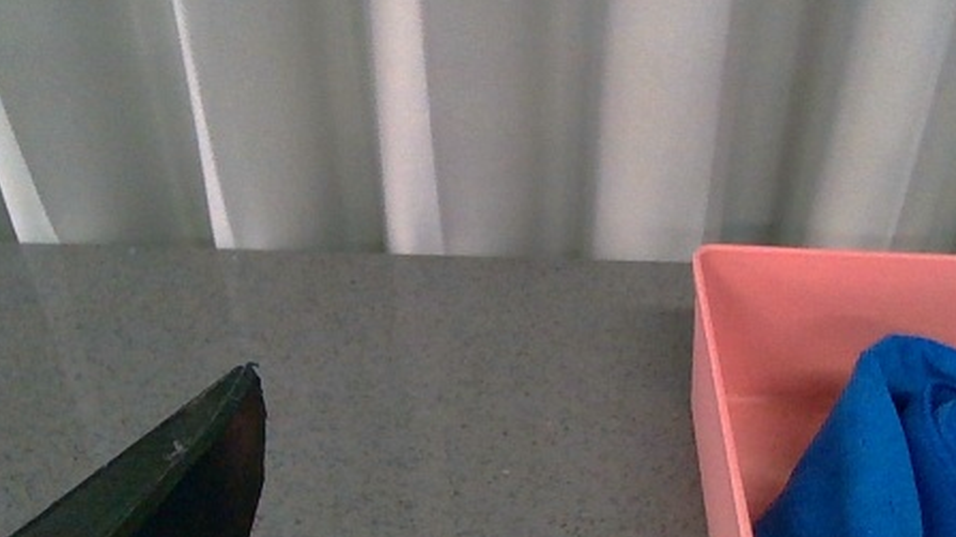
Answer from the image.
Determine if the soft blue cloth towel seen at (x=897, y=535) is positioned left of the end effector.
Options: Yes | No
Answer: No
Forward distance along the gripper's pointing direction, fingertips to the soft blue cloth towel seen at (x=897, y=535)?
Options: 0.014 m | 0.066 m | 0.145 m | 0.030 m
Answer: 0.145 m
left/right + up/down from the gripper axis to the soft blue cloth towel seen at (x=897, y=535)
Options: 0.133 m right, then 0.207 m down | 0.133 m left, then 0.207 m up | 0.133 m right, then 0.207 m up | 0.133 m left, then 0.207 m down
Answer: 0.133 m right, then 0.207 m down
